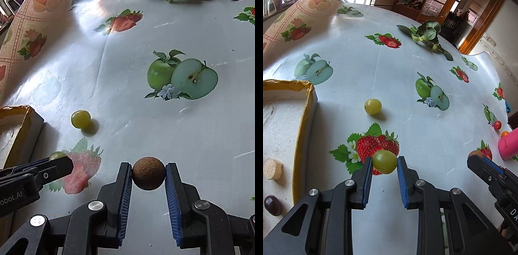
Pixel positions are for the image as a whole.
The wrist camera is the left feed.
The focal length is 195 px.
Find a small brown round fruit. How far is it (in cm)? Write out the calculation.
Position in the image: (148, 173)
Opposite edges: (149, 156), (149, 190)
Size in pixels = 190 - 156 = 34 px
Real size ≈ 2.0 cm
Depth = focal length × real size / size in pixels = 195 × 2.0 / 34 = 11.5 cm
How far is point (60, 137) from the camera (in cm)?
25.9
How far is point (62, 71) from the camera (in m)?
0.332
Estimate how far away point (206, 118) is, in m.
0.198
